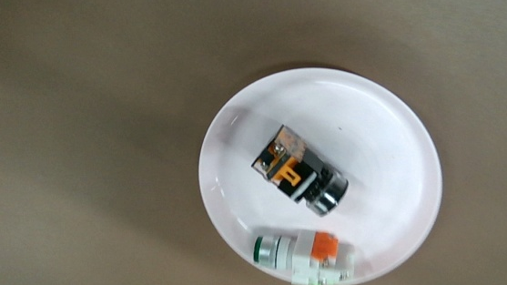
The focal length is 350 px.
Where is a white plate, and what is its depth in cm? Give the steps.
Pixel: (347, 117)
Edge pixels: (200, 165), (441, 187)
Size in pixels = √((441 - 200)² + (187 - 165)²) = 242 px
True size ≈ 18.4 cm
Depth = focal length × true size / size in pixels = 350 × 18.4 / 242 = 26.6 cm
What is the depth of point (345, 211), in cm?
28.9
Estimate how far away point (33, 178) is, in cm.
33.7
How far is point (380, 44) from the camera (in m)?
0.24
